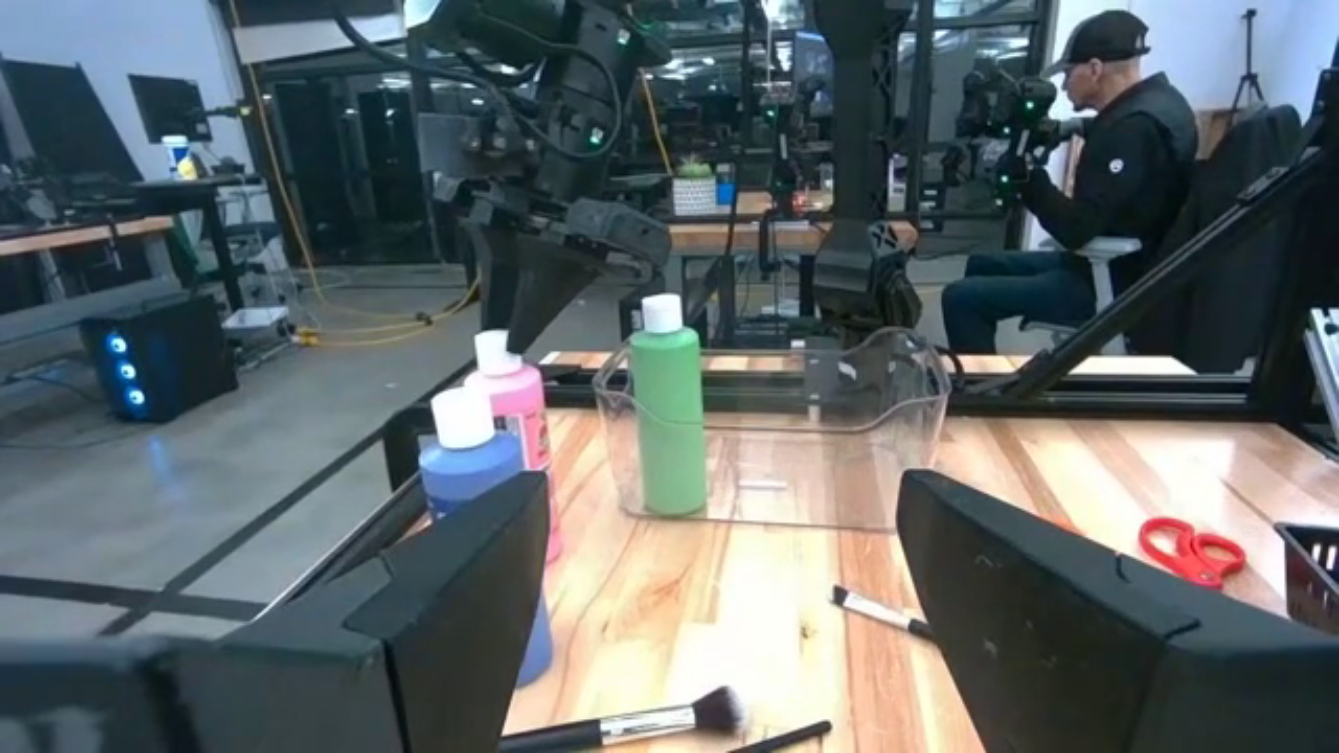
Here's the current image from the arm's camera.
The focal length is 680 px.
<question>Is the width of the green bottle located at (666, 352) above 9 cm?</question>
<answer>No</answer>
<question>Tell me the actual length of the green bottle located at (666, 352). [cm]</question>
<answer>Roughly 16.6 cm</answer>
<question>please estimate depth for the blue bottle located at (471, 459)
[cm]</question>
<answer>Roughly 32.2 cm</answer>
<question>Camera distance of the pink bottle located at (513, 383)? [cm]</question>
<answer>Roughly 42.2 cm</answer>
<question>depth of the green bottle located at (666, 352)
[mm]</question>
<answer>Roughly 463 mm</answer>
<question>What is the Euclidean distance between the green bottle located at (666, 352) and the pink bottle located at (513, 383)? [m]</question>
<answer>Roughly 0.105 m</answer>
